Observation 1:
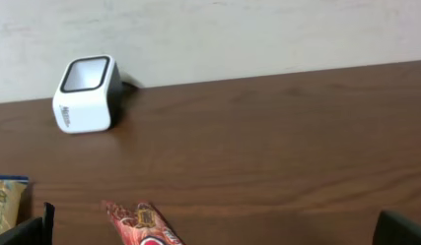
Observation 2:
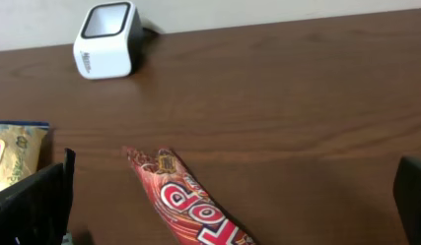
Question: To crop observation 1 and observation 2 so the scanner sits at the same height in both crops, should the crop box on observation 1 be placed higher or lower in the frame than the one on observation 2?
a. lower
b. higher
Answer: a

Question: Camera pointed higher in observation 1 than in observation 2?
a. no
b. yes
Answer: b

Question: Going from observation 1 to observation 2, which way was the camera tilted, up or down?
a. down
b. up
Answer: a

